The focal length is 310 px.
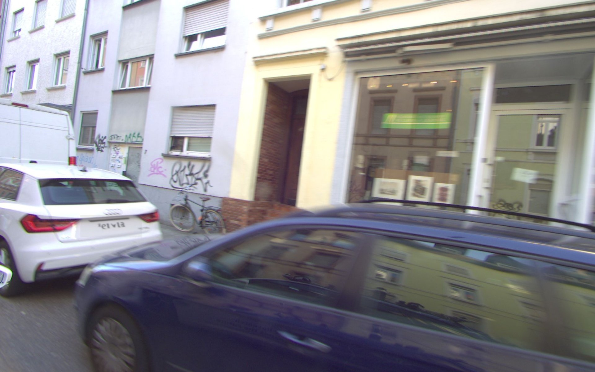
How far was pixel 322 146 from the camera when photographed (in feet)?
19.6

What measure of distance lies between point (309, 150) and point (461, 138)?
18.6ft

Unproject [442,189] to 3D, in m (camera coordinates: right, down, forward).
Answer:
(2.45, -0.08, 5.22)

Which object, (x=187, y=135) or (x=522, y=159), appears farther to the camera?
(x=522, y=159)

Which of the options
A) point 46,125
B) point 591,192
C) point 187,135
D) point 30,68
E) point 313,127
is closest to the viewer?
point 591,192

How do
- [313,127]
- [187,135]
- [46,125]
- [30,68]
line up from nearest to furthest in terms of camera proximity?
1. [313,127]
2. [46,125]
3. [187,135]
4. [30,68]

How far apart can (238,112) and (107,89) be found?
6012mm

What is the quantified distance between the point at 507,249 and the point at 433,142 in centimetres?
938

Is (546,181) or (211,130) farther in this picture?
(546,181)

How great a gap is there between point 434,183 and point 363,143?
10.1 ft

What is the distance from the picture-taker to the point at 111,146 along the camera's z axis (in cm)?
1009

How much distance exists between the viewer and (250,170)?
22.4 ft

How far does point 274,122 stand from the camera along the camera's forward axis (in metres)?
7.27

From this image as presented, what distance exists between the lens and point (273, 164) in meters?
7.39

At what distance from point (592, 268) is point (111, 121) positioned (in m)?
11.7

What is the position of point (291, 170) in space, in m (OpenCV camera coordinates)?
(-0.18, -0.56, 7.69)

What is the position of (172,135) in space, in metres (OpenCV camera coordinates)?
(-3.48, -1.55, 8.45)

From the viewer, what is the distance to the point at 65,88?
38.4 ft

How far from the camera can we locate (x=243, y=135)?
7002 millimetres

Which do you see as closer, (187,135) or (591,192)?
(591,192)

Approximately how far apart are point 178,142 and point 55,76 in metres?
8.57

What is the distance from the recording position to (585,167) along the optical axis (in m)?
4.71

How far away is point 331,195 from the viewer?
19.0 ft
